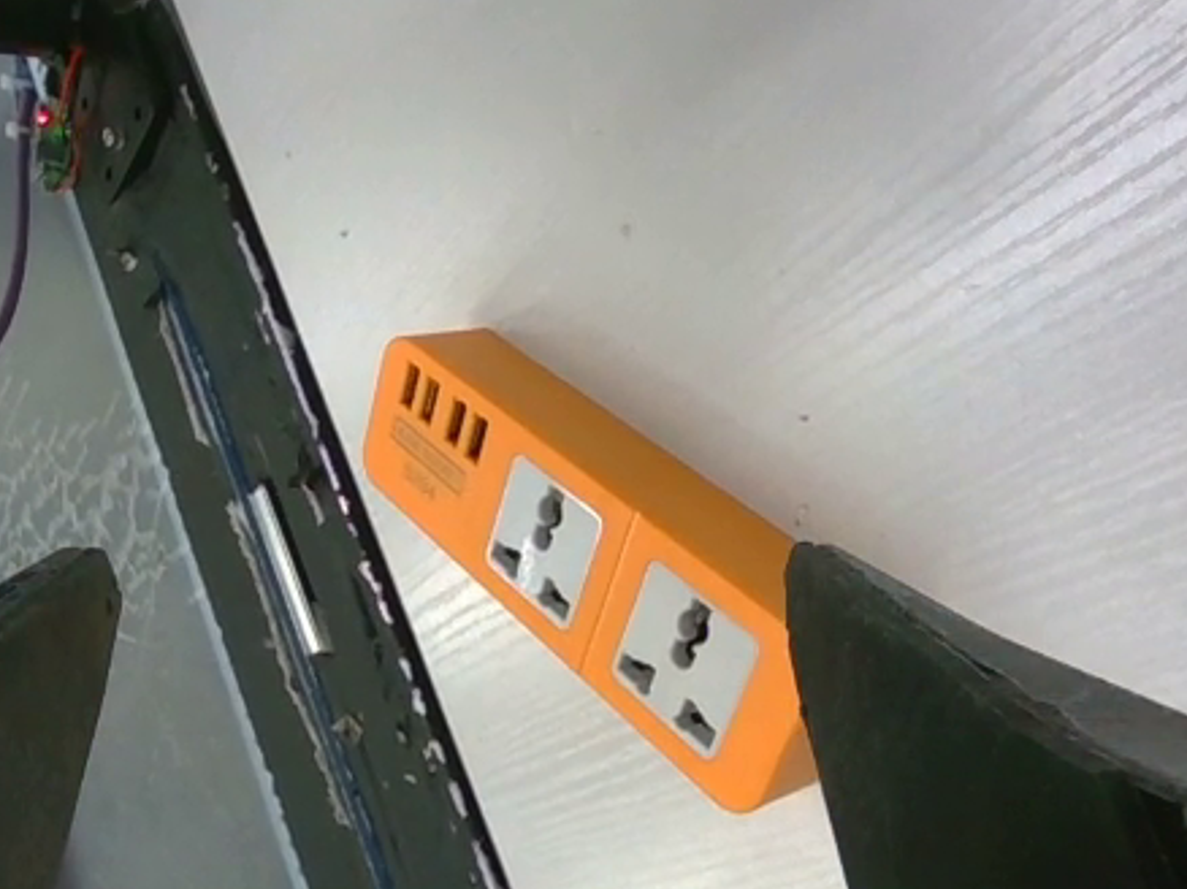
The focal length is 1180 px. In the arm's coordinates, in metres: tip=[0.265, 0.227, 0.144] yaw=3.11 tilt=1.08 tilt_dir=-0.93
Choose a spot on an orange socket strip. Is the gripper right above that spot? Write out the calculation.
Orange socket strip: pixel (616, 551)
Spot straight below the gripper: (960, 459)
Gap right in the image ≈ -0.067 m
Gap up in the image ≈ -0.026 m
Image right, in the arm's axes = (cos(yaw), sin(yaw)) = (cos(3.11), sin(3.11)) = (-1.000, 0.032)
Image up, in the arm's axes = (-sin(yaw), cos(yaw)) = (-0.032, -1.000)
Move = gap right × image right + gap up × image up = -0.067 × (-1.000, 0.032) + (-0.026) × (-0.032, -1.000) = (0.068, 0.024) m
New position = tip + move = (0.265, 0.227) + (0.068, 0.024) = (0.333, 0.251) m
Length of the move = √(0.068² + 0.024²) = 0.072 m
Lined up (within 0.02 m)? 0.072 ≥ 0.02, so no
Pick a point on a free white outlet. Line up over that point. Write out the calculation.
Free white outlet: pixel (686, 649)
Spot straight below the gripper: (960, 459)
Gap right in the image ≈ -0.049 m
Gap up in the image ≈ -0.047 m
Image right, in the arm's axes = (cos(yaw), sin(yaw)) = (cos(3.11), sin(3.11)) = (-1.000, 0.032)
Image up, in the arm's axes = (-sin(yaw), cos(yaw)) = (-0.032, -1.000)
Move = gap right × image right + gap up × image up = -0.049 × (-1.000, 0.032) + (-0.047) × (-0.032, -1.000) = (0.051, 0.045) m
New position = tip + move = (0.265, 0.227) + (0.051, 0.045) = (0.316, 0.272) m
Length of the move = √(0.051² + 0.045²) = 0.068 m
Already lined up (within 0.02 m)? 0.068 ≥ 0.02, so no
